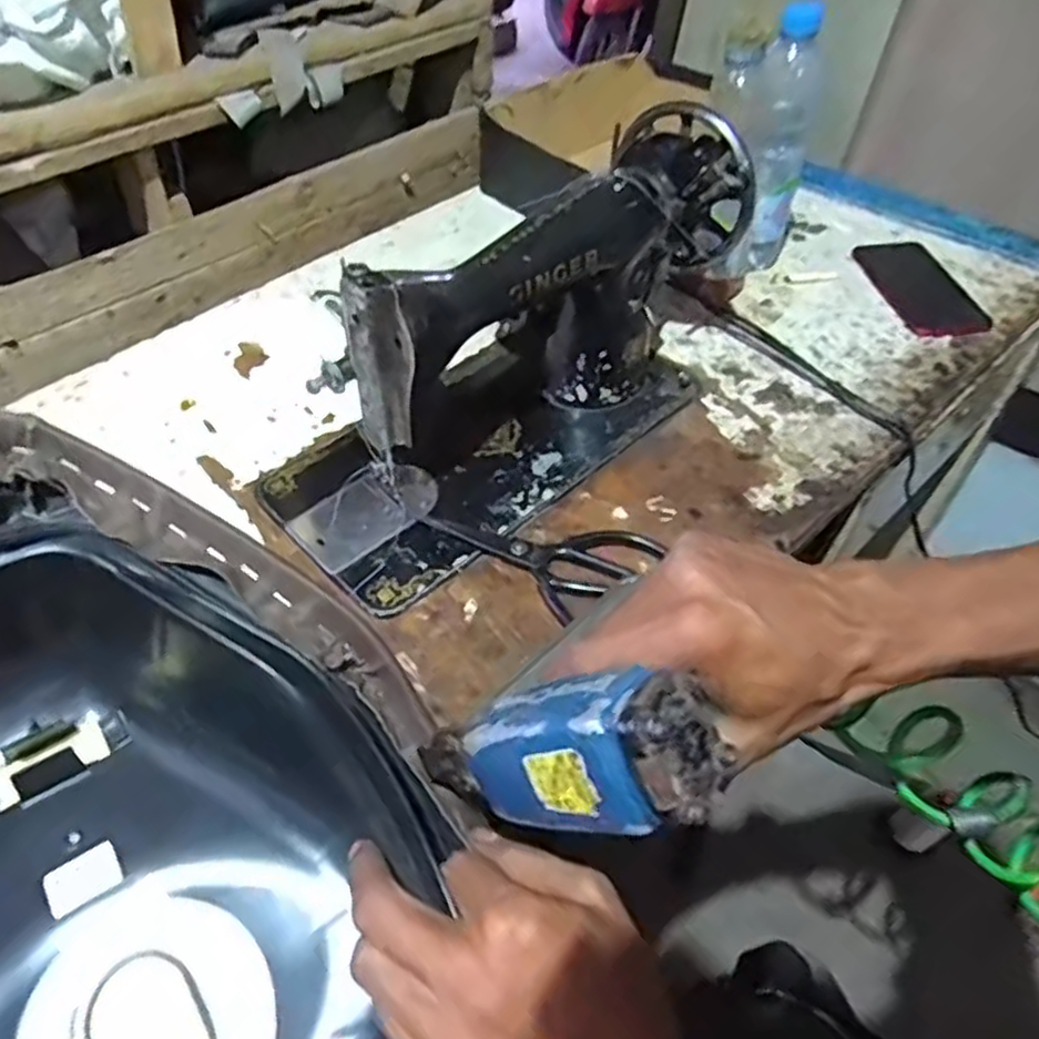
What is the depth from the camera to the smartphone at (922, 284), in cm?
78.3
